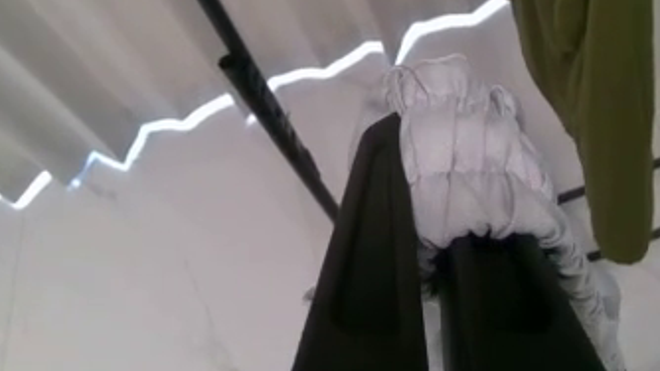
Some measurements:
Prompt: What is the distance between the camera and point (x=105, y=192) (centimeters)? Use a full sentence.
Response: Point (x=105, y=192) sits 175 centimeters from the camera.

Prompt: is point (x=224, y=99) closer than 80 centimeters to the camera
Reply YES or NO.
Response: NO

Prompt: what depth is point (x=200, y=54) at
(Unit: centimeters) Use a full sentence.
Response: Point (x=200, y=54) is at a depth of 157 centimeters.

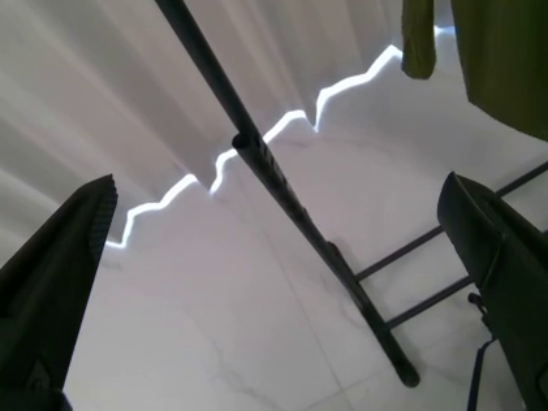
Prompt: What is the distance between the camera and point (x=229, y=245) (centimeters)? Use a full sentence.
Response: Point (x=229, y=245) sits 132 centimeters from the camera.

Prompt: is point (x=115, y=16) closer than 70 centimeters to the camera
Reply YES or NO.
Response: NO

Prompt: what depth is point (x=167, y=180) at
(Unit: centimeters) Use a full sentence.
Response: Point (x=167, y=180) is at a depth of 143 centimeters.

